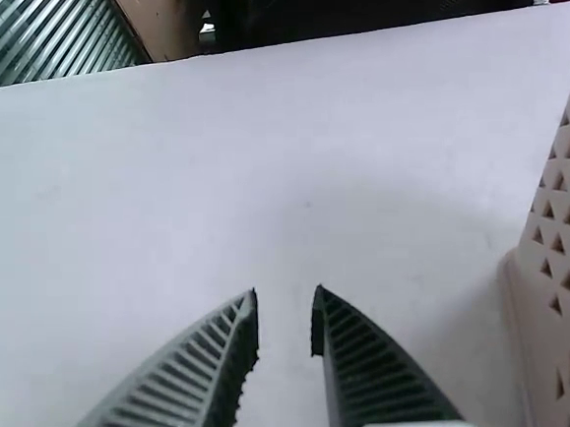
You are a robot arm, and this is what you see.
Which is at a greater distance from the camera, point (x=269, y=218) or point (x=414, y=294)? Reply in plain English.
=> My answer is point (x=269, y=218).
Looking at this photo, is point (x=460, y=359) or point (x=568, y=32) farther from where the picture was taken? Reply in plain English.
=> point (x=568, y=32)
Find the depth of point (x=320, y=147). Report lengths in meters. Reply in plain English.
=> 0.275 m.
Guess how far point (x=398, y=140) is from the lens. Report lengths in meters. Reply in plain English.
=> The camera is 0.267 m from point (x=398, y=140).
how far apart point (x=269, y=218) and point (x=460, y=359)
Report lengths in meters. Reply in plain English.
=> The distance is about 0.118 m.
